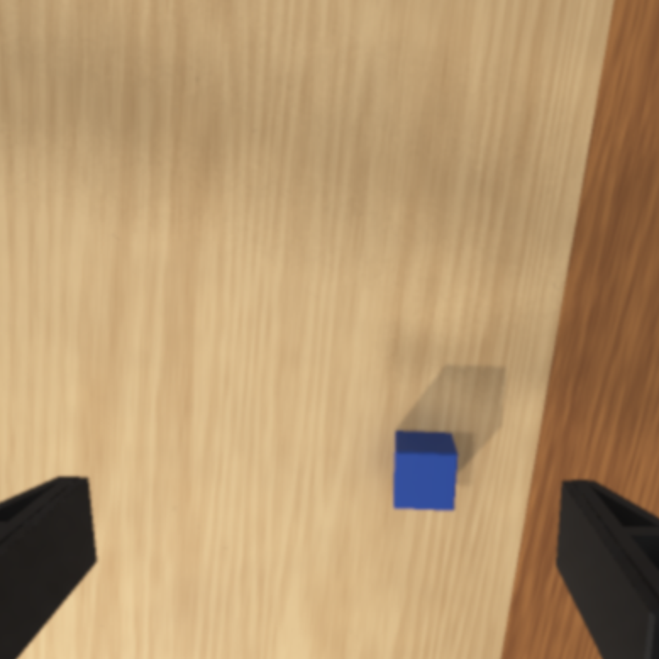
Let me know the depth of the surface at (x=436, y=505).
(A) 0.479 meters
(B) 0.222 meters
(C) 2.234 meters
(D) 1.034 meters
B
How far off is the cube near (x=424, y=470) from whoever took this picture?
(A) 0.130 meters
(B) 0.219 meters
B
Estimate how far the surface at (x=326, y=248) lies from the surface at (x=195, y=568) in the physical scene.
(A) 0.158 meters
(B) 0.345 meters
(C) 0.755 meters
A
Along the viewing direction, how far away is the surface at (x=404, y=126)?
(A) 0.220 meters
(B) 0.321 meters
A
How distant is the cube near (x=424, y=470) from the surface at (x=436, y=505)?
0.016 meters
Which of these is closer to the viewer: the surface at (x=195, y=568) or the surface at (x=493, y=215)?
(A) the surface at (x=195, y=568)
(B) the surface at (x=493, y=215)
B
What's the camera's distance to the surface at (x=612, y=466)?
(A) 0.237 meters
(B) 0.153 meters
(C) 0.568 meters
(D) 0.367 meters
A
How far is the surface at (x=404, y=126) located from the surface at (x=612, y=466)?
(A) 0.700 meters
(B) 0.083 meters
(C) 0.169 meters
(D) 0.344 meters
C
